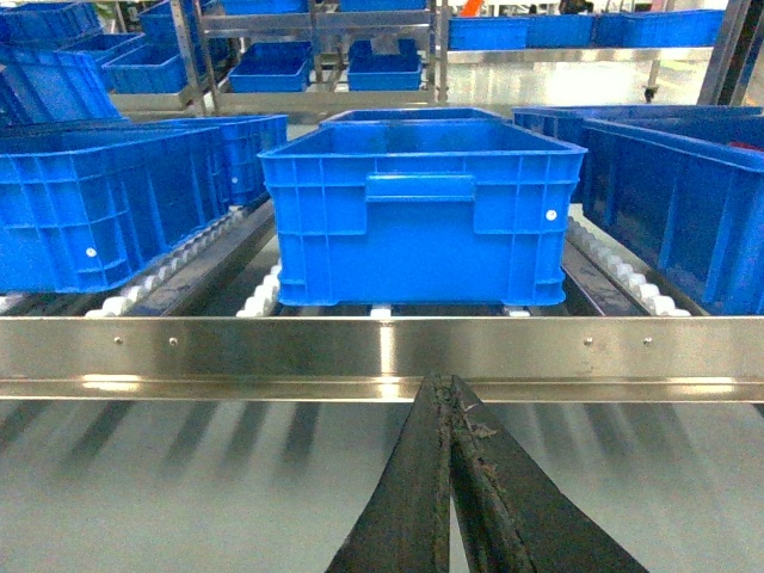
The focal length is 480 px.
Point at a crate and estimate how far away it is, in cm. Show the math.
Position in the image: (420, 209)
Opposite edges: (275, 206), (568, 206)
Apparent size = 568 - 275 = 293 px
True size ~ 29.1 cm
Distance from the camera = focal length * true size / apparent size = 480 * 29.1 / 293 = 47.7 cm
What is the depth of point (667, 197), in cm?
57.4
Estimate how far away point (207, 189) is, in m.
0.831
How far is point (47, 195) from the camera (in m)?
0.506
